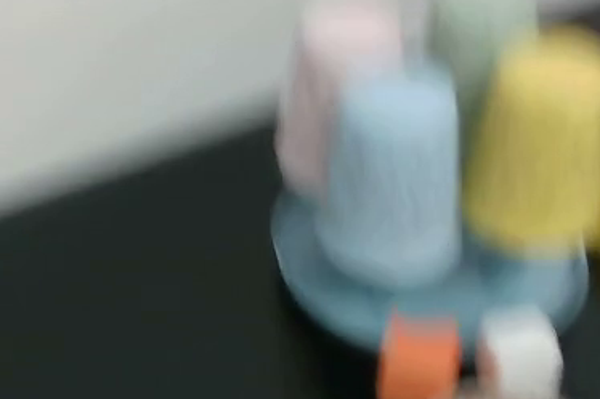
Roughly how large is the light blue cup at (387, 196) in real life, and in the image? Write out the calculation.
True span ~ 11.5 cm
Edges: (383, 74), (390, 287)
Apparent span = sqrt((390 - 383)**2 + (287 - 74)**2) = 213 px
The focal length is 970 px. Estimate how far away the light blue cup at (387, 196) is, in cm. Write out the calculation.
Distance = focal length * true span / apparent span = 970 * 11.5 / 213 = 52.4 cm
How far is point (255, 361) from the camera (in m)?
0.571
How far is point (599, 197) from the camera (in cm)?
52.7
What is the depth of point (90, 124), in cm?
69.7
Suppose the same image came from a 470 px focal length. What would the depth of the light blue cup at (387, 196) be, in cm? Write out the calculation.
Distance = focal length * true span / apparent span = 470 * 11.5 / 213 = 25.4 cm
